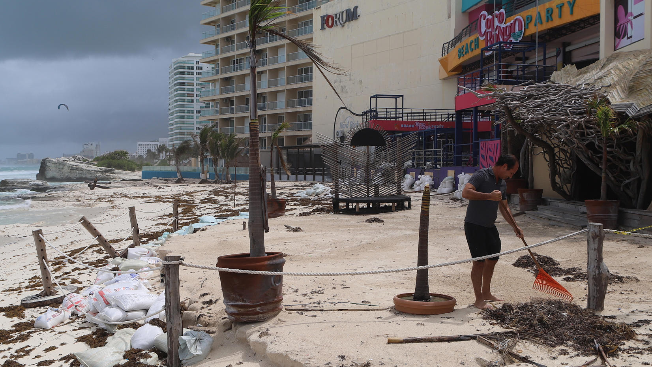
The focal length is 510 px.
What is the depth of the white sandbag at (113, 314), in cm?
606.2
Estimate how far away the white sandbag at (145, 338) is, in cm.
528.9
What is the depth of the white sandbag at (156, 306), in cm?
634.0
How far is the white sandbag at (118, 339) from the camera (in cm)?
538.3
